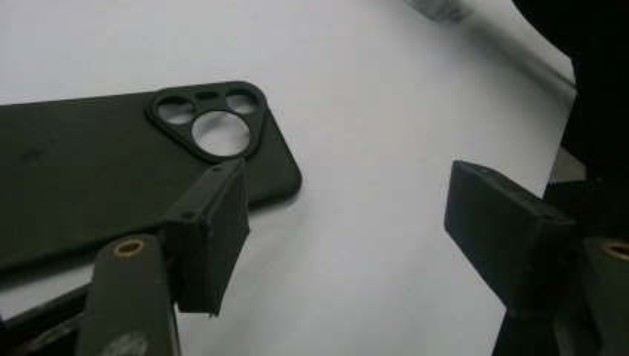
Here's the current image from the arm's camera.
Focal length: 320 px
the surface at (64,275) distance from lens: 4.8in
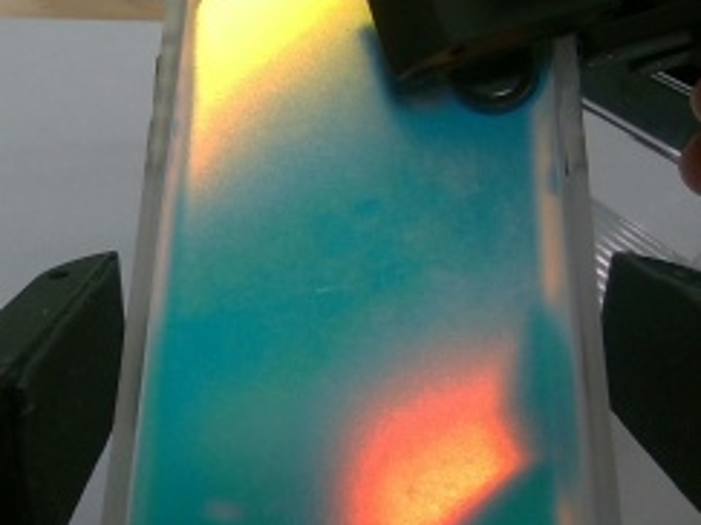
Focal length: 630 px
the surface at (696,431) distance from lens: 3.2in
